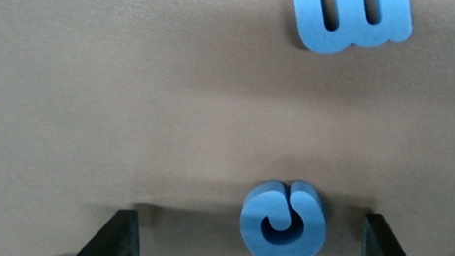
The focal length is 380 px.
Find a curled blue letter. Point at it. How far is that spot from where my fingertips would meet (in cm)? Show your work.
Where the fingertips would meet: pixel (250, 231), depth ≈ 16.4 cm
Curled blue letter: pixel (284, 223), depth ≈ 14.0 cm
Ahead = object depth - fingertip depth = 14.0 - 16.4 = -2.4 cm
Right of the fingertips ≈ 1.4 cm
Down from the fingertips ≈ -1.2 cm
Straight-line distance = sqrt(ahead^2 + right^2 + down^2) = sqrt((-2.4)^2 + 1.4^2 + (-1.2)^2) = 3.0 cm
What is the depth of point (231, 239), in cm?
15.1
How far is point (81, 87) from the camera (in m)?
0.141
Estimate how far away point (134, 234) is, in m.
0.146
